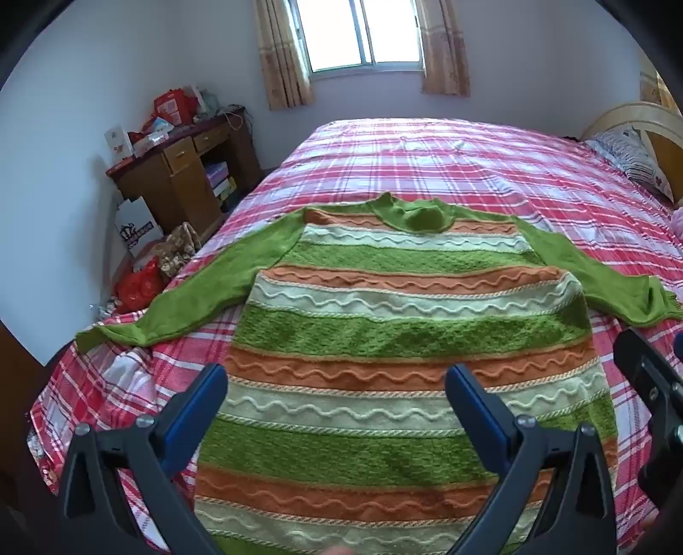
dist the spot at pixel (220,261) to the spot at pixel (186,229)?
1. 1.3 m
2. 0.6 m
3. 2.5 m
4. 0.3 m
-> 1.
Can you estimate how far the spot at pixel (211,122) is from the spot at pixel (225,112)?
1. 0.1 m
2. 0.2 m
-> 2.
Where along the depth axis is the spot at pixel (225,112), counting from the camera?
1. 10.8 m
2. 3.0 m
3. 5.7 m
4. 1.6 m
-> 4.
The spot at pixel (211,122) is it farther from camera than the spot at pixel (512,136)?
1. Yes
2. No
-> 1.
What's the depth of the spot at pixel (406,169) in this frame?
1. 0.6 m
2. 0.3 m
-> 1.
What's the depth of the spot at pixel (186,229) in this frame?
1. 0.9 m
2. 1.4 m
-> 2.
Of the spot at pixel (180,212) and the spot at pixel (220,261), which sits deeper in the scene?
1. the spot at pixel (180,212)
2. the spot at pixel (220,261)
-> 1.
